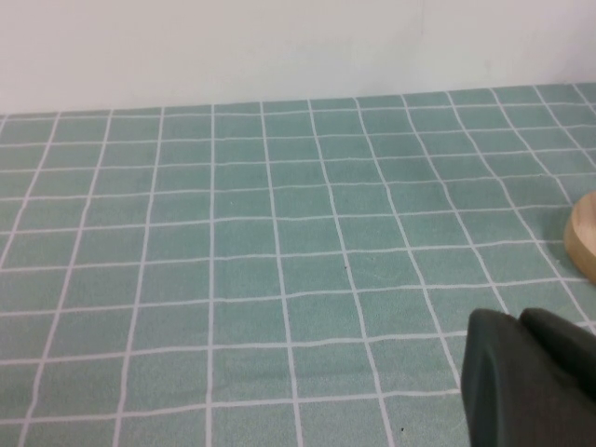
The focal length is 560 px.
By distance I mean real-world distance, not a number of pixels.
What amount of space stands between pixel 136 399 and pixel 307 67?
1.224 ft

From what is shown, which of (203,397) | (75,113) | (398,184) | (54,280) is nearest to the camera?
(203,397)

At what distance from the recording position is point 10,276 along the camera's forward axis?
1.363 ft

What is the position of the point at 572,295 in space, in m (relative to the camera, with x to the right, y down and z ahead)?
(0.191, 0.047, 0.401)

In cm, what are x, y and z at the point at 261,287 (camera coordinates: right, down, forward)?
(-2.8, 4.2, 40.6)

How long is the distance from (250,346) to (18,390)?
0.141 meters

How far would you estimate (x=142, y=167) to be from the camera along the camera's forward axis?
518 millimetres

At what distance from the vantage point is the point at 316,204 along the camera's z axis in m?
0.476

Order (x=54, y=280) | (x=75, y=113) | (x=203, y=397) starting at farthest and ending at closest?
(x=75, y=113), (x=54, y=280), (x=203, y=397)

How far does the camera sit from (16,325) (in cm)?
38.1

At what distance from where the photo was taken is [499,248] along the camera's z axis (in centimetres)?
43.8

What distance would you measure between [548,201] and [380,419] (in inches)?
10.14

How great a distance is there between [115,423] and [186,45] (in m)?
0.364

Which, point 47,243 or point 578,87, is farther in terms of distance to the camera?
point 578,87

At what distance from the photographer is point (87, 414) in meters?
0.332

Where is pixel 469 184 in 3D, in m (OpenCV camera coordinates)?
(0.148, -0.039, 0.497)

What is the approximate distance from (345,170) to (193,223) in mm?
146

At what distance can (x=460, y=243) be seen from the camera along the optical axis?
17.36 inches

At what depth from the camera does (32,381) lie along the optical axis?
1.144 ft

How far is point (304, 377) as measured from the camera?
1.150 feet

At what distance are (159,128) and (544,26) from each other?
1.319 ft

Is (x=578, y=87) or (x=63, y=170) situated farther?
(x=578, y=87)

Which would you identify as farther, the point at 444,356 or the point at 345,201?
the point at 345,201
